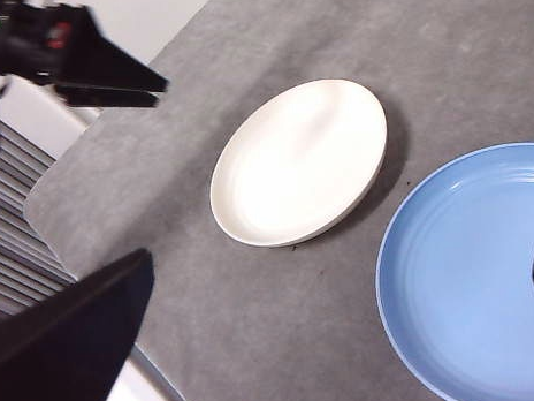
<question>What left-right shift would put the TCP in line with the white plate at column 299, row 164 (cm)?</question>
<answer>It comes to 4.5 centimeters left.</answer>
<question>To line the tool tip up with the blue plate at column 460, row 310, do you move up or down in the image?</question>
<answer>I'd say down.</answer>
<question>For the blue plate at column 460, row 310, what's the left/right correction for the gripper (cm)?</question>
<answer>Close to 8.3 centimeters right.</answer>
